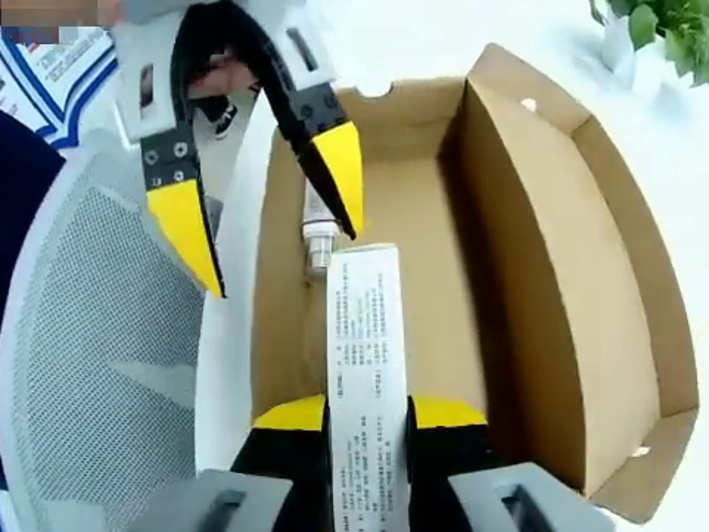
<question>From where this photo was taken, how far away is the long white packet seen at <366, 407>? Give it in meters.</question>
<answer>About 0.099m</answer>
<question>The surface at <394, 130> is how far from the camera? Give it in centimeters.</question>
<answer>About 25.3cm</answer>
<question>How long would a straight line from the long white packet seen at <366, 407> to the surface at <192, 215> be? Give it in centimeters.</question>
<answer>About 9.2cm</answer>
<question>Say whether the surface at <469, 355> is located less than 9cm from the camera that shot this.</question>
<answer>No</answer>
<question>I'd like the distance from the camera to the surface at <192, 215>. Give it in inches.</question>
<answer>About 4.0in</answer>
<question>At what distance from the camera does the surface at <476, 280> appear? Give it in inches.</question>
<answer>About 8.8in</answer>
